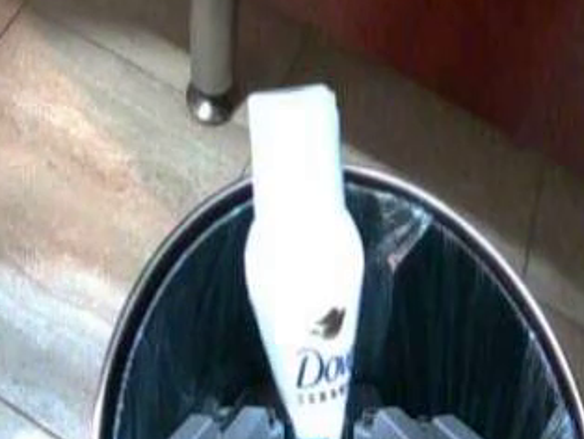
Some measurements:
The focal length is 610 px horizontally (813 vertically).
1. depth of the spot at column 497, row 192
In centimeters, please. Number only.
70.4
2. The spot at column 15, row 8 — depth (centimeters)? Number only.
76.3
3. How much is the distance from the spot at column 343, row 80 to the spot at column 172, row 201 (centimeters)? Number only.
23.9
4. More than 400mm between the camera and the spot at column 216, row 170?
Yes
